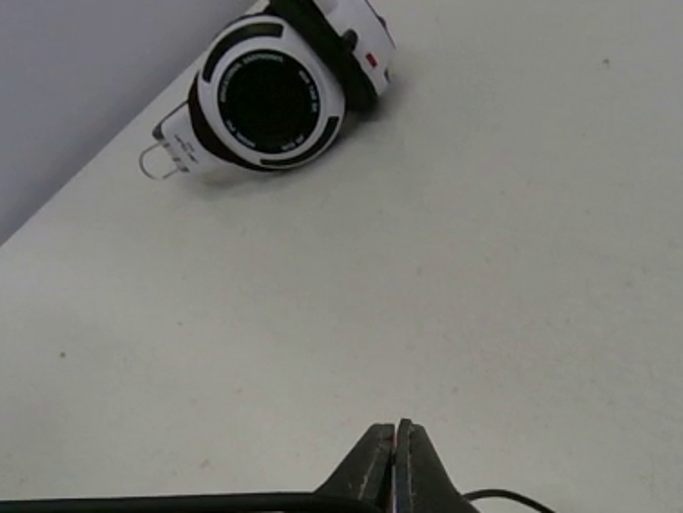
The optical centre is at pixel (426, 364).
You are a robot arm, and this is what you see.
What is the position of the earcup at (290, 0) expressed in the camera frame? Axes: x right, y down, z forward. Answer in cm.
[-8.8, -23.4, 45.5]
Express the location of the headphones relative to the camera as a 3D vector in cm, with the axes being x right, y down, z forward.
[-9.2, -18.7, 45.5]
